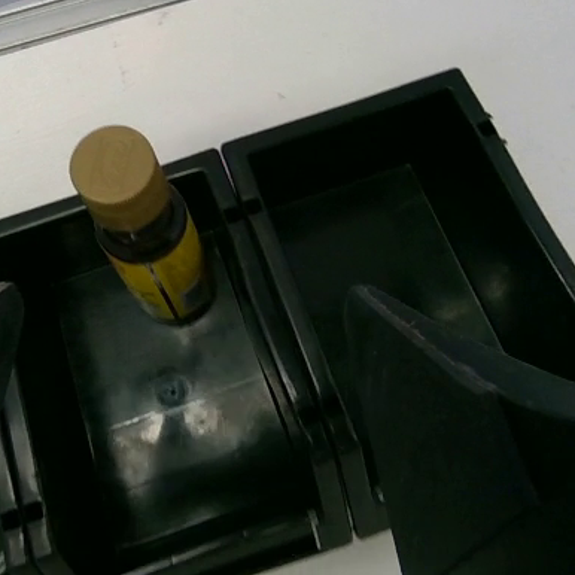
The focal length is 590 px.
How far are the gripper fingertips from the black plastic three-compartment tray @ (201, 447)?

0.174 metres

How far must I translate sideways so my jaws align with the yellow label?

0.009 metres left

What is the forward (approach-axis) distance from the jaw tips to the small amber bottle?

0.051 metres

Would the gripper have to move left or right to meet the small amber bottle?

Left

Forward gap along the approach axis between gripper tips and the yellow label?

0.062 metres

